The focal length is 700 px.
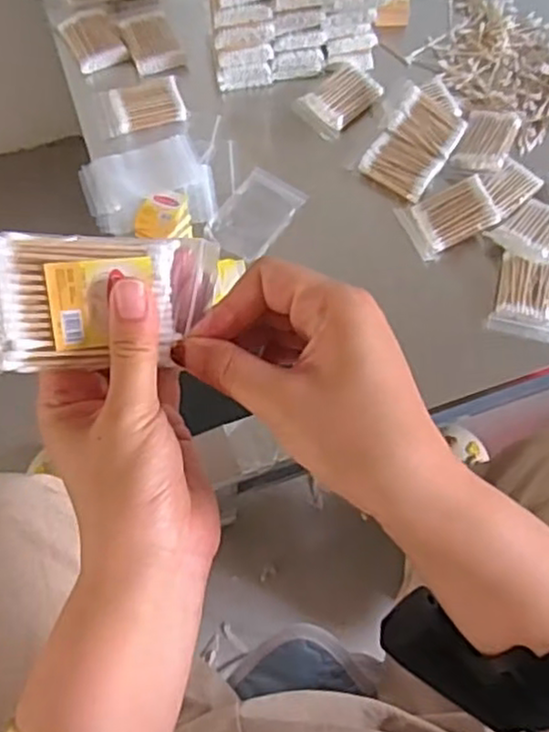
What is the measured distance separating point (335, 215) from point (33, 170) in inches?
27.93

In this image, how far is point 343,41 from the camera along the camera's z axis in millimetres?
741

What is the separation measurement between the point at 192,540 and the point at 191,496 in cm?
2.1

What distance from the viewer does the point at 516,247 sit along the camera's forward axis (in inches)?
26.18

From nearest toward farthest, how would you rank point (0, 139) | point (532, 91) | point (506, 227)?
1. point (506, 227)
2. point (532, 91)
3. point (0, 139)

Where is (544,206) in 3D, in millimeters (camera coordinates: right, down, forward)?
(269, -158, 688)

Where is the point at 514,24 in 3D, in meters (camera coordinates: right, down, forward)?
(0.276, -0.392, 0.782)

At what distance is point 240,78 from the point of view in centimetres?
73.0

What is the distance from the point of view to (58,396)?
30.3 centimetres

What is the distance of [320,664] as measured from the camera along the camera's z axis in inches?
21.61

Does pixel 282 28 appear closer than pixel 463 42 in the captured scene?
Yes

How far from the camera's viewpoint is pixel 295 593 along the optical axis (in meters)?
0.997

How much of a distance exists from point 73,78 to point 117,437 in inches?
23.39

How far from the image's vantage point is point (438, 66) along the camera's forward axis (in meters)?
0.761

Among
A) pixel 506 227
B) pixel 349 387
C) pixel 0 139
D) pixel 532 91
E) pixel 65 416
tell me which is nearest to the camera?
pixel 349 387

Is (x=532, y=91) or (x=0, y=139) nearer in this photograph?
(x=532, y=91)

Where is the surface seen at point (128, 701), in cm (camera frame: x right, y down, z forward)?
(-5.6, 12.7, 27.4)

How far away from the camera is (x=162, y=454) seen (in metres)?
0.282

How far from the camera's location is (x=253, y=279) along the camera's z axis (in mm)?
299

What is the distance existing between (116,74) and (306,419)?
63.5 cm

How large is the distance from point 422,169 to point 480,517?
1.686 ft

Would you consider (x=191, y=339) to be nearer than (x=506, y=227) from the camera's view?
Yes

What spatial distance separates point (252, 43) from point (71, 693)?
0.618 m
